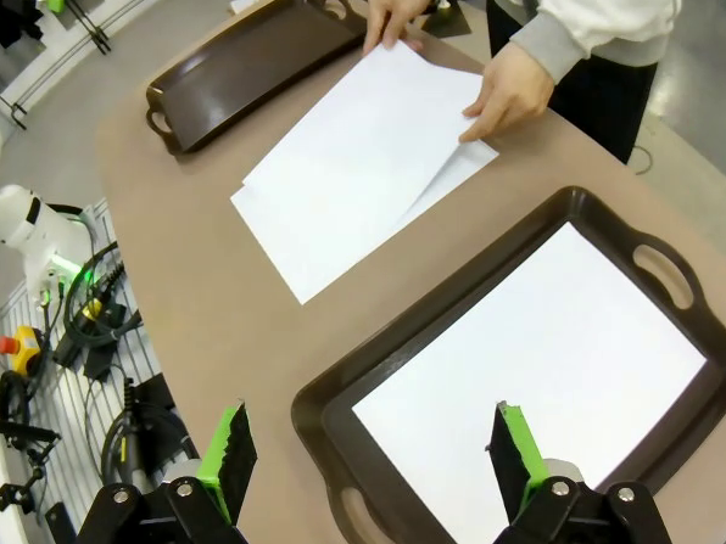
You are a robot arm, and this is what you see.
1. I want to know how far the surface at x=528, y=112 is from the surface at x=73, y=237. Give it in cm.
roughly 86.0 centimeters
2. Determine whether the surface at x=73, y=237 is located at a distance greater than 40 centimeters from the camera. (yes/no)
yes
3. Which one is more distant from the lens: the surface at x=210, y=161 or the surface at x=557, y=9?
the surface at x=210, y=161
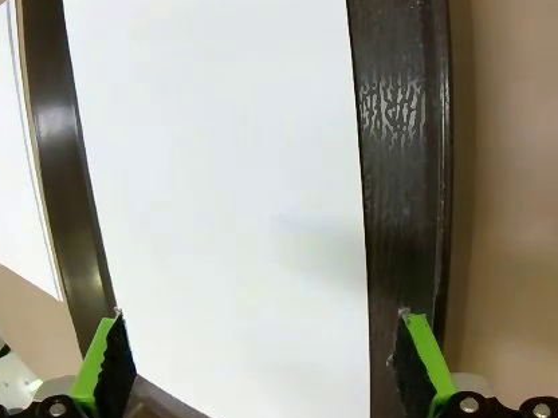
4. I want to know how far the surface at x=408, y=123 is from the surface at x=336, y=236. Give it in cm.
roughly 5.5 centimeters
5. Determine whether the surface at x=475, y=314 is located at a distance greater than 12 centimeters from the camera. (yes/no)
yes
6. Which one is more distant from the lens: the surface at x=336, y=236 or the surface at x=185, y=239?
the surface at x=185, y=239
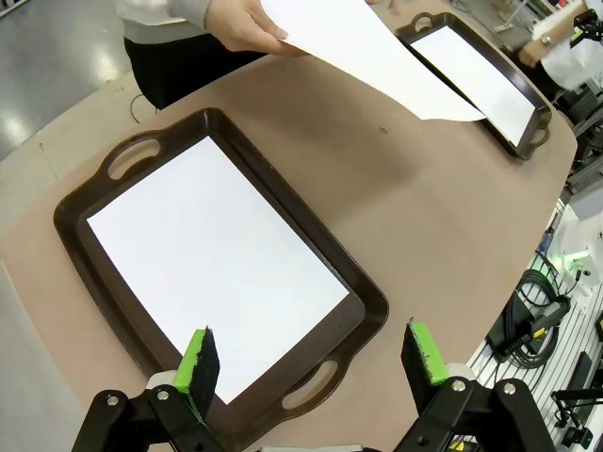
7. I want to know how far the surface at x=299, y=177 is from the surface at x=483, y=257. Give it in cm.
roughly 33.1 centimeters
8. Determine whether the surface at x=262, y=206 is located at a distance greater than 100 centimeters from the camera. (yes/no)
no
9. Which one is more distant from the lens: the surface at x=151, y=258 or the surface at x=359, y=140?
the surface at x=359, y=140
